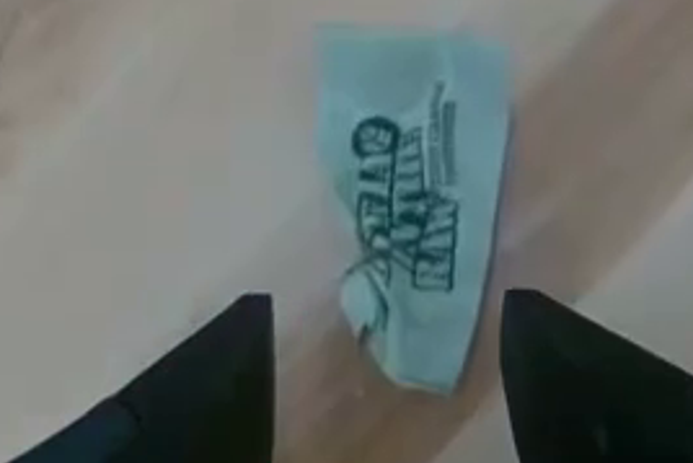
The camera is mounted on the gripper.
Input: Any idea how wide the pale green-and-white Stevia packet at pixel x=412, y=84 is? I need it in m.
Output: Approximately 0.024 meters.
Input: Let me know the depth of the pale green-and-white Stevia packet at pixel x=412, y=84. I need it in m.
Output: Approximately 0.138 meters.
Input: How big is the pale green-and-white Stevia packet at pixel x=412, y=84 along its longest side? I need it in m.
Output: Approximately 0.058 meters.
